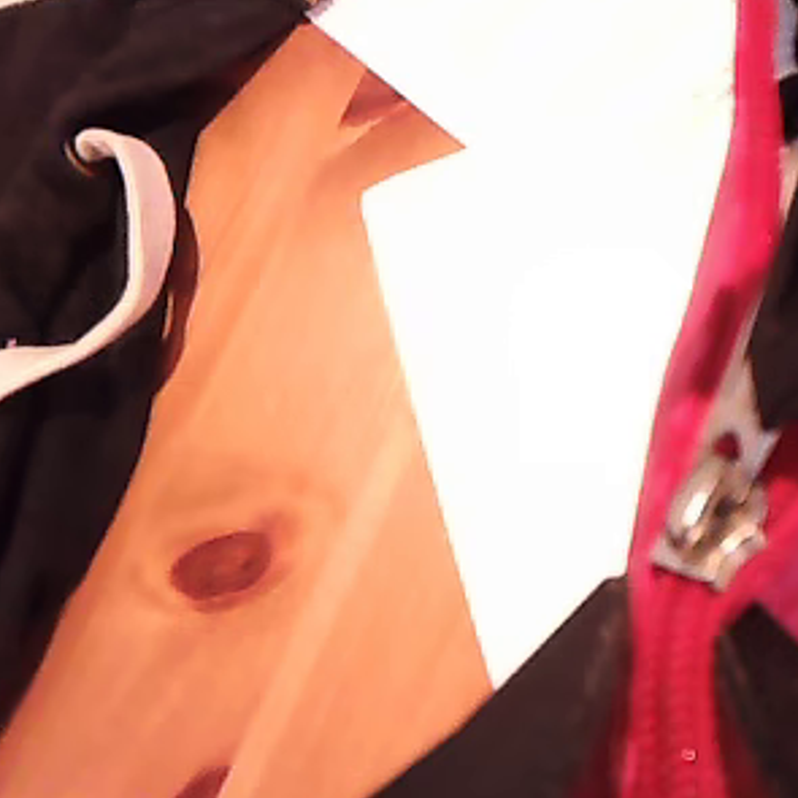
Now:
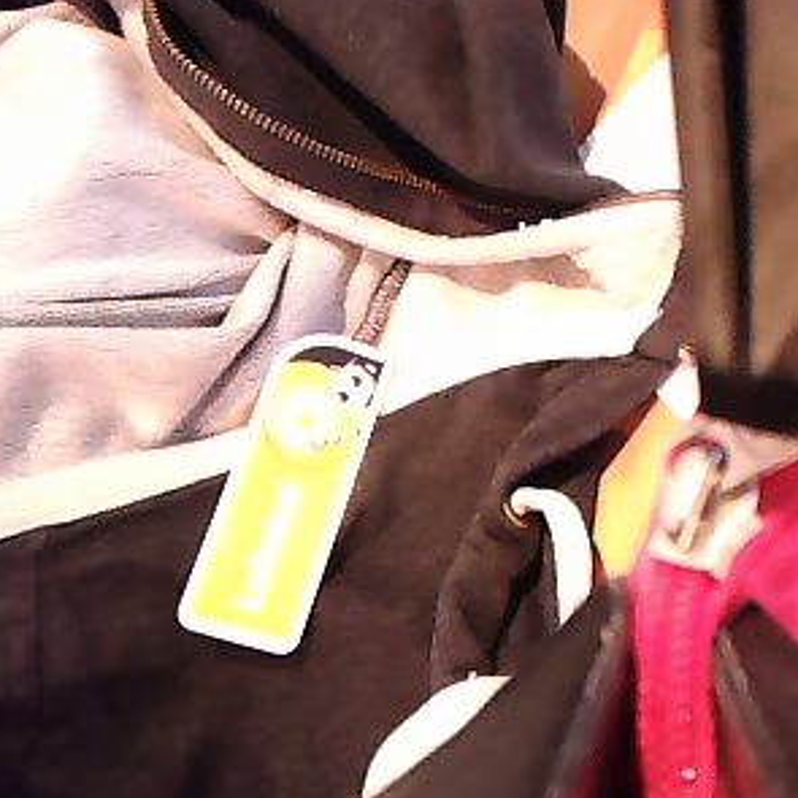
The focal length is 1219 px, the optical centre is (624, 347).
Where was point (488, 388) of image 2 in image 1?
[58, 13]
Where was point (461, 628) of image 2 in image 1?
[0, 288]
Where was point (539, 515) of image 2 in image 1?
[112, 164]
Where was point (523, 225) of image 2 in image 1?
out of view
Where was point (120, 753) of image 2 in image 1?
out of view
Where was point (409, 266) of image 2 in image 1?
out of view
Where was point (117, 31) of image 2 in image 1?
out of view
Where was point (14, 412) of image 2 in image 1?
out of view
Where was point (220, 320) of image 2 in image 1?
out of view
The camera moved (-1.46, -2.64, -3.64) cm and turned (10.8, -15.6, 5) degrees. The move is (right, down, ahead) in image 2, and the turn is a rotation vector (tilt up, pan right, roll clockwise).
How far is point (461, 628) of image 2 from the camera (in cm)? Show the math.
In image 1: (0, 288)
Lens distortion: small
Without the rotation = (0, 288) rotated by (-10.8, 15.6, -5) degrees = (379, 552)
Parallax in x = 379 - 461 = -82 px
Pixels from centre = 379 - 624 = -245 px
Depth = (focal length * move right - pixels from centre * move ahead) / parallax = (1219 * (-1.46) - (-245) * (-3.64)) / (-82) = (-1779.74 - 891.8) / (-82) = -2671.54 / (-82) = 32.6 cm
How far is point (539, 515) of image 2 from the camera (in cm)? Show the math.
In image 1: (112, 164)
Lens distortion: small
Without the rotation = (112, 164) rotated by (-10.8, 15.6, -5) degrees = (470, 429)
Parallax in y = 429 - 515 = -86 px
Pixels from centre = 429 - 347 = 82 px
Depth = (focal length * move down - pixels from centre * move ahead) / parallax = (1219 * (-2.64) - 82 * (-3.64)) / (-86) = (-3218.16 - (-298.48)) / (-86) = -2919.68 / (-86) = 33.9 cm
